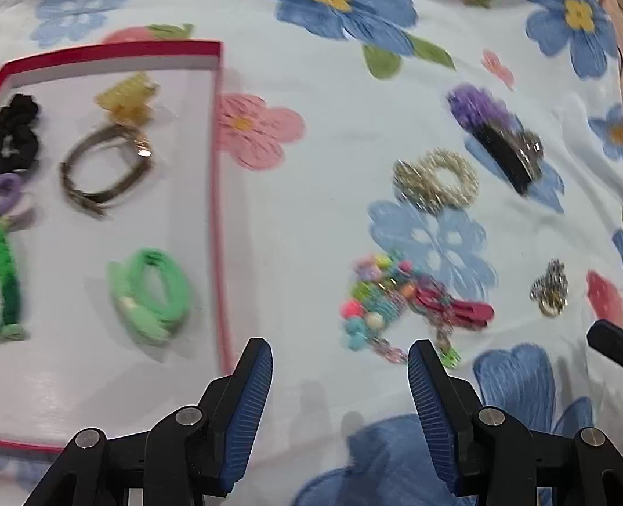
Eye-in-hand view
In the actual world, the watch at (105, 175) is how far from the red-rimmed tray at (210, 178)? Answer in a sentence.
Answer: I get 7.1 centimeters.
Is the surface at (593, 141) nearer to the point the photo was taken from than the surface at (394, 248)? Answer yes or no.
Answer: No.
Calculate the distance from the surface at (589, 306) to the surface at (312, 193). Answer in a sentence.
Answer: It comes to 29.1 centimeters.
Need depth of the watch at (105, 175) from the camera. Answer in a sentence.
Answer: Its depth is about 19.7 centimeters.
